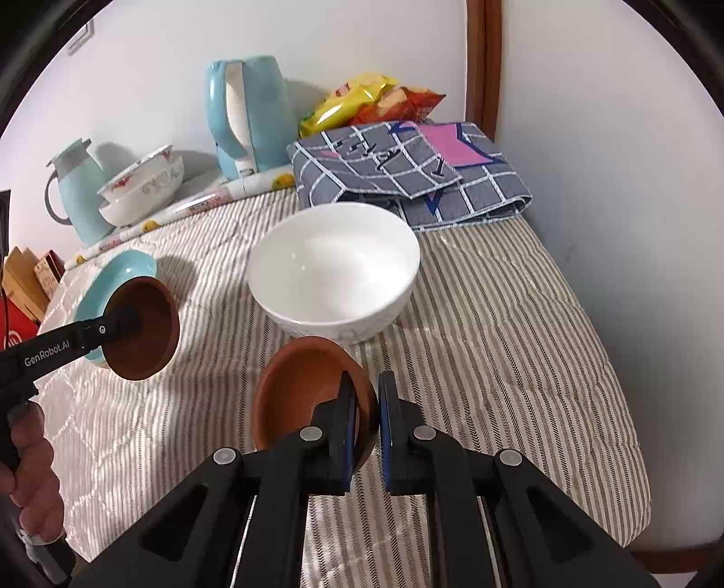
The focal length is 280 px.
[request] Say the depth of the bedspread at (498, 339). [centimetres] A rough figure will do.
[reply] 20 centimetres
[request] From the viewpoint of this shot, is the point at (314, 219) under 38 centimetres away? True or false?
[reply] true
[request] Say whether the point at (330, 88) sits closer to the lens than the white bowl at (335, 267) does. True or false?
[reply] false
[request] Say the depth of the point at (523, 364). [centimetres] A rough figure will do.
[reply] 19 centimetres
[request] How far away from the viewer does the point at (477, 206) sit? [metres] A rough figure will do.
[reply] 0.28 metres
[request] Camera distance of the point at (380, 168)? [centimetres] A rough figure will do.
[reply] 30 centimetres
